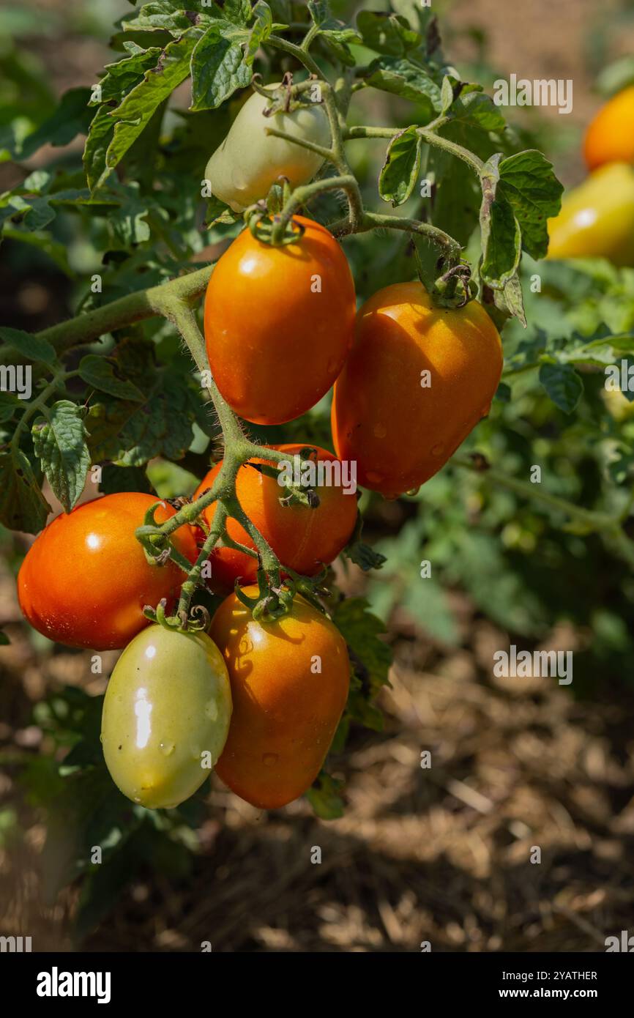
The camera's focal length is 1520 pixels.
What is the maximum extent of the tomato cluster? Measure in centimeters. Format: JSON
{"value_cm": 23}
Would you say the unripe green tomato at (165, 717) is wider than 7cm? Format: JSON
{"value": false}
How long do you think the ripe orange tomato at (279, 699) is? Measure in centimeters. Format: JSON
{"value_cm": 7}
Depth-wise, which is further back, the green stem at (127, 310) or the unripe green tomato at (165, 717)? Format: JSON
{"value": "green stem"}
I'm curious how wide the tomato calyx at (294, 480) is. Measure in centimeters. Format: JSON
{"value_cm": 2}
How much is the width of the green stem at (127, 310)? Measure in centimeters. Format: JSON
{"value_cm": 1}
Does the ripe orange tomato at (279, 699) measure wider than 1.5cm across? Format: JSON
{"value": true}
